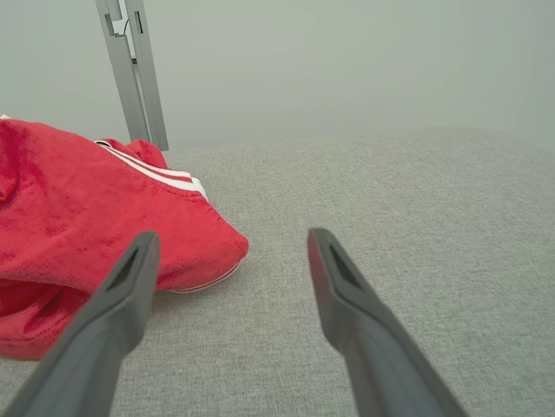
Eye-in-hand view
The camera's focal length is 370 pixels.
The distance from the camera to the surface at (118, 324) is 7 centimeters.
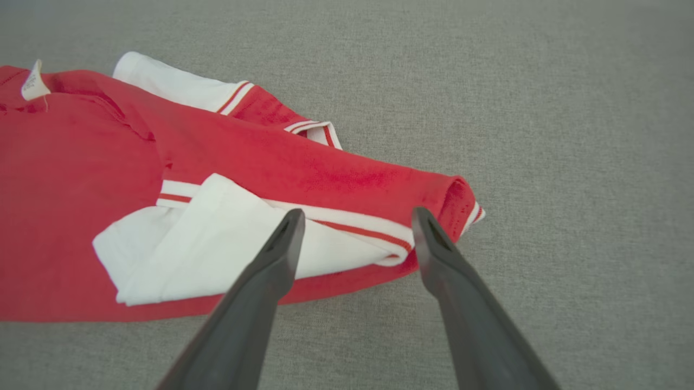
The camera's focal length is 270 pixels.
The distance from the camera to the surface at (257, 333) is 7 centimeters.
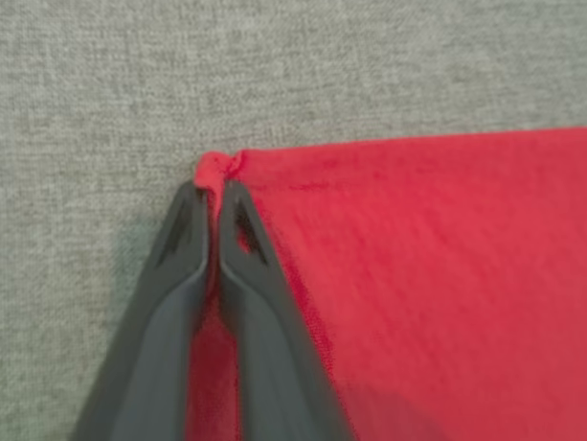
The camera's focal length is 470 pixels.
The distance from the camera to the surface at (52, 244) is 8 centimeters.
